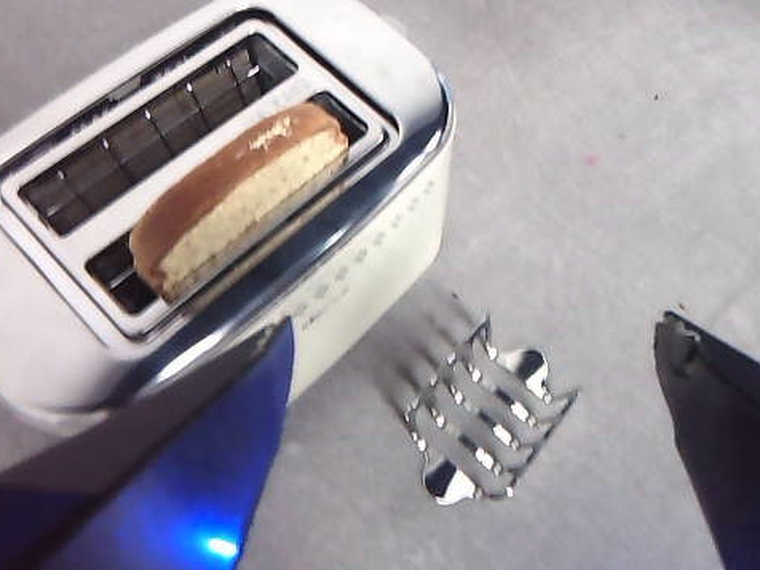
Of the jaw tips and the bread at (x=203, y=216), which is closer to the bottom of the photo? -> the jaw tips
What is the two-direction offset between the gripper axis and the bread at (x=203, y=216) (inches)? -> 4.3 in left, then 1.5 in down
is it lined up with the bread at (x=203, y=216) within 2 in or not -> no
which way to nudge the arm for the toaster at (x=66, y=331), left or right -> left
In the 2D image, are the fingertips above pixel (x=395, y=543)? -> yes
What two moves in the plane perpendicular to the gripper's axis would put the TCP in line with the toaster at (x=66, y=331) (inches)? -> 6.9 in left, then 3.6 in down
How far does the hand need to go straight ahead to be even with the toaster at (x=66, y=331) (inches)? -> 6.1 in
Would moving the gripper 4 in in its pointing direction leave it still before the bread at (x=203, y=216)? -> yes
